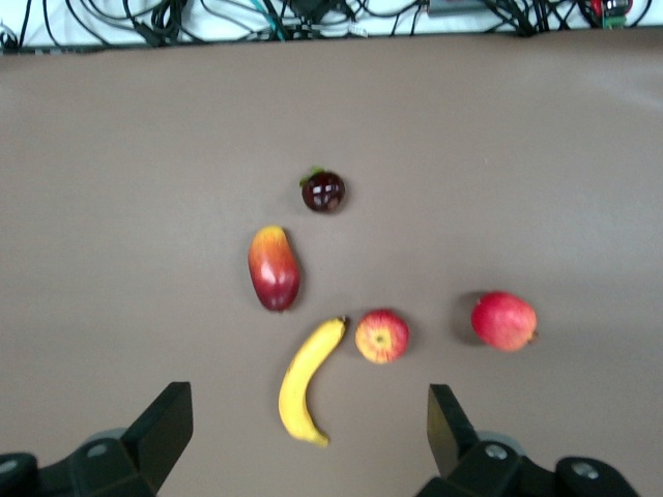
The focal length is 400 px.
finger-to-dark round fruit located at [323, 191] gap	411 millimetres
finger-to-apple located at [383, 333] gap	373 millimetres
finger-to-pinkish-red round fruit located at [502, 318] gap	406 millimetres
finger-to-banana gap	403 millimetres
